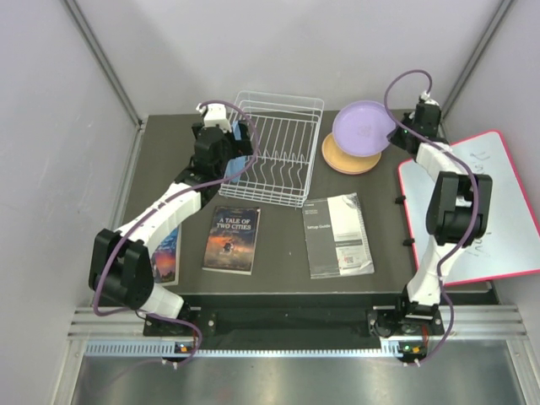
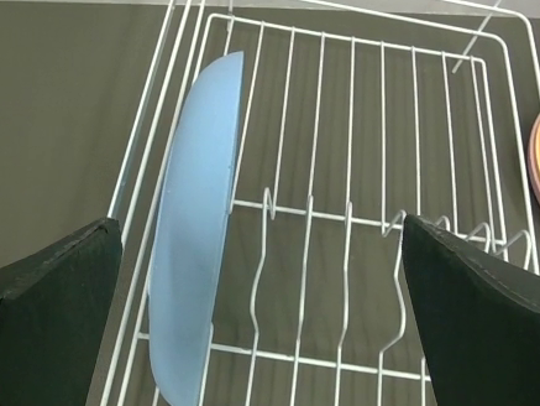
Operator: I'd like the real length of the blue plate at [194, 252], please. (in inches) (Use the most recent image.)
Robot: 6.4 inches
